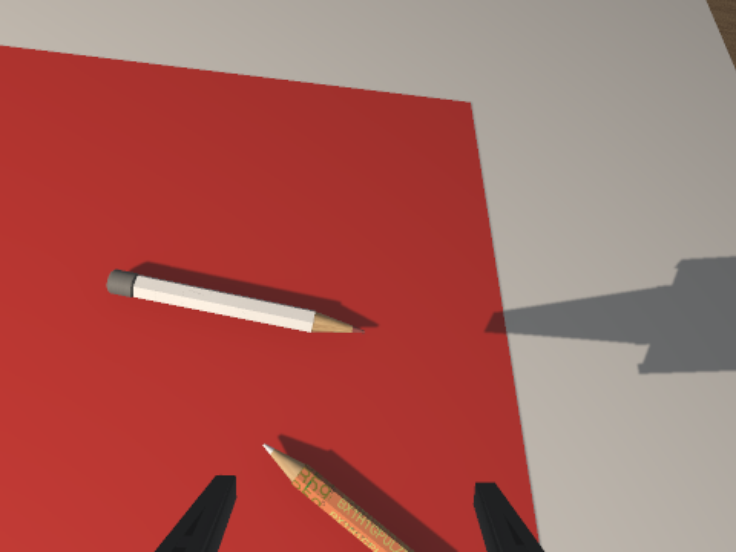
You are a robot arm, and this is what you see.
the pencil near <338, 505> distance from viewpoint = 19.4 cm
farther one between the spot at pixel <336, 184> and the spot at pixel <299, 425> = The spot at pixel <336, 184>
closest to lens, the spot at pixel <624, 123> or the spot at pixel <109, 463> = The spot at pixel <109, 463>
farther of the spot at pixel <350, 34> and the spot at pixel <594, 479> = The spot at pixel <350, 34>
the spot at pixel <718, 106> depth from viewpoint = 35.2 cm
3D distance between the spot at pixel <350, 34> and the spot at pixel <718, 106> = 23.4 cm
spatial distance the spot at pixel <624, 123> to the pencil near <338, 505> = 26.9 cm
